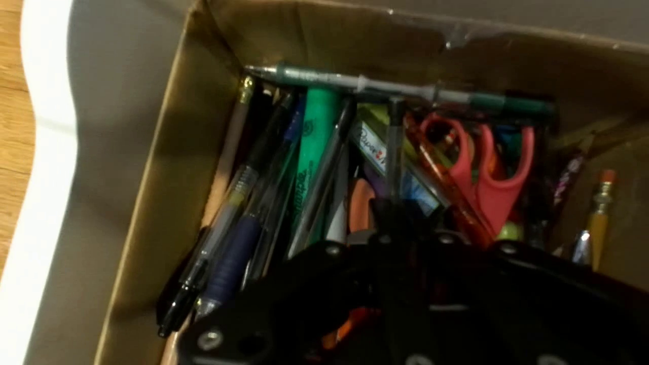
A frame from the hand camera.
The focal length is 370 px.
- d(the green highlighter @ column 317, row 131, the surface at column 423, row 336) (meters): 0.131
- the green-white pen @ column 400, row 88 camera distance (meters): 0.172
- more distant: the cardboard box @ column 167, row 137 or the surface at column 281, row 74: surface at column 281, row 74
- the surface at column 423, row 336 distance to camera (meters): 0.076
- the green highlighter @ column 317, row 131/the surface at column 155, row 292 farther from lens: green highlighter @ column 317, row 131
